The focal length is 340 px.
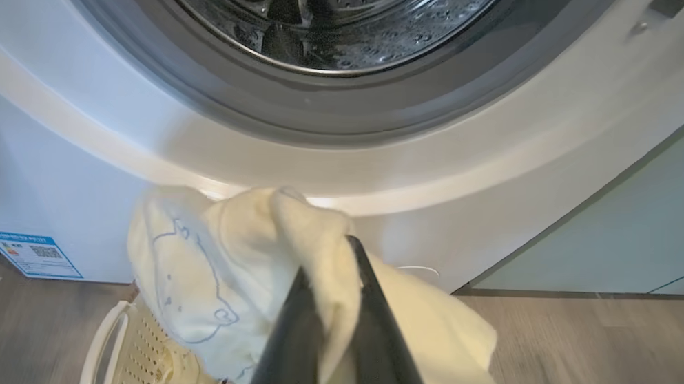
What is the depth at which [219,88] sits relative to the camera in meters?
0.234

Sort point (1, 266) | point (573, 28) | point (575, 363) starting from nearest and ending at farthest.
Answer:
point (573, 28), point (1, 266), point (575, 363)

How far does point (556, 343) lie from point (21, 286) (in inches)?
32.91

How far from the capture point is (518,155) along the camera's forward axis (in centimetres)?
28.9

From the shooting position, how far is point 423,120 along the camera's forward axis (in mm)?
267

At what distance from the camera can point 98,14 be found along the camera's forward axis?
18.7cm

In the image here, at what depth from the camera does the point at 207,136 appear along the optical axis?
0.868 ft

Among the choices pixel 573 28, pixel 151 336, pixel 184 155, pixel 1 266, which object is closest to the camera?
pixel 573 28

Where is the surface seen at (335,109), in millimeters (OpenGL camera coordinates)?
(-6, 63, -265)

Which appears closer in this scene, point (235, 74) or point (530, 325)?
point (235, 74)

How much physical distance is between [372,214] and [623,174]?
235 millimetres

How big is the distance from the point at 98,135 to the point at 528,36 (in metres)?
0.308

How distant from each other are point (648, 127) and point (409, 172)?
189mm

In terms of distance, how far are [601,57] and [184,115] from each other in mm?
295

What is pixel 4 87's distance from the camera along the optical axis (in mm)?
203

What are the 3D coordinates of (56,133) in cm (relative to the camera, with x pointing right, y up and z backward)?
(-20.4, 4.2, -23.4)

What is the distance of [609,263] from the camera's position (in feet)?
1.609

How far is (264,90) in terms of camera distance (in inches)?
10.00

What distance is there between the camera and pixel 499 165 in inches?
11.71

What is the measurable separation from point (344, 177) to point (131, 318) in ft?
0.816

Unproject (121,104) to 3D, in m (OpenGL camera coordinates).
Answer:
(-0.156, 0.062, -0.235)

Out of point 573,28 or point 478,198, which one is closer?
point 573,28

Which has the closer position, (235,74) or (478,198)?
(235,74)
